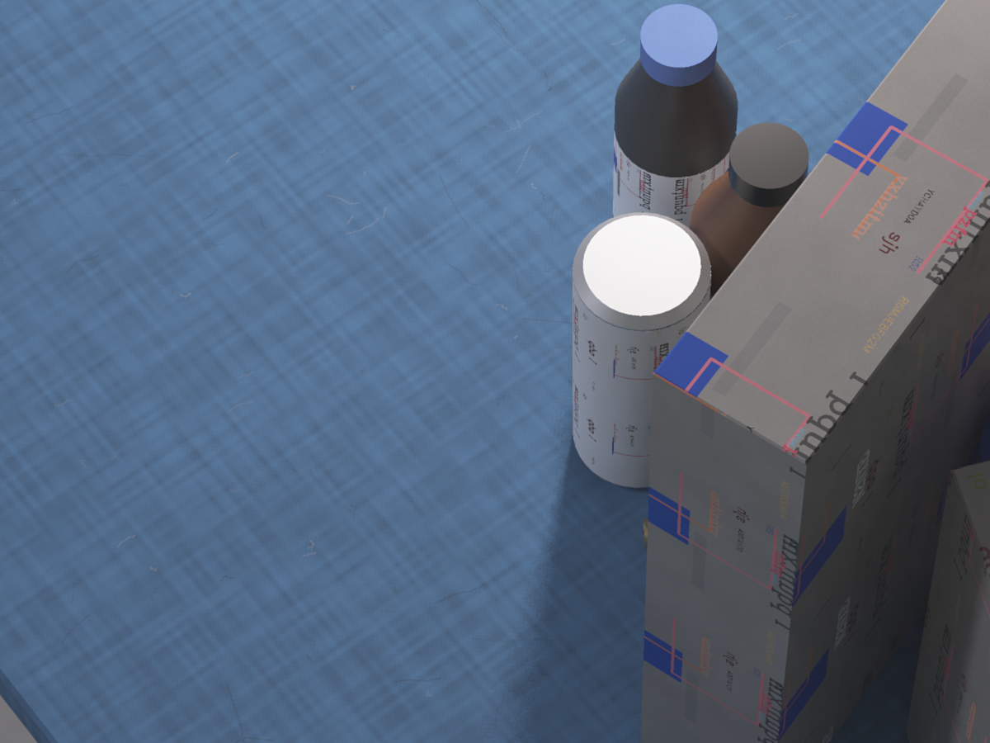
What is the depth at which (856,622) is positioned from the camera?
147.2cm

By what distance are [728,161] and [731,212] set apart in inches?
3.20

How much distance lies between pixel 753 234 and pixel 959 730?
206 mm

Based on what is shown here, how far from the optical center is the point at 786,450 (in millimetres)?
1278

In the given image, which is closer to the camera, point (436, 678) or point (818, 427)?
point (818, 427)

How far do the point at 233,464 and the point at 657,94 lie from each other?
0.238m

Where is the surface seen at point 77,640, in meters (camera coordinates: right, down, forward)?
(-0.167, 0.108, 1.575)

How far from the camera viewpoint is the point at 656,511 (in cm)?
137.3

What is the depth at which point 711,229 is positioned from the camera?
1.514 meters

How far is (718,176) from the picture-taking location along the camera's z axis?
1.581m

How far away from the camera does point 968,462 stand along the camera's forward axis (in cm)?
149.7

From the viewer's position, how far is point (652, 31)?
152.8 cm

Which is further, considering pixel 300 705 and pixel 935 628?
pixel 300 705

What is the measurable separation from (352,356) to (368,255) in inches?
1.96

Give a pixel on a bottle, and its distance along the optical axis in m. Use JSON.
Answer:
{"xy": [672, 117], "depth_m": 1.544}

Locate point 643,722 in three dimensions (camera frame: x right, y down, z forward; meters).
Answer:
(0.058, 0.136, 1.526)

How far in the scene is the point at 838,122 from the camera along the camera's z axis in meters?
1.693

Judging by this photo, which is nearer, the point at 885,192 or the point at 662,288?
the point at 885,192
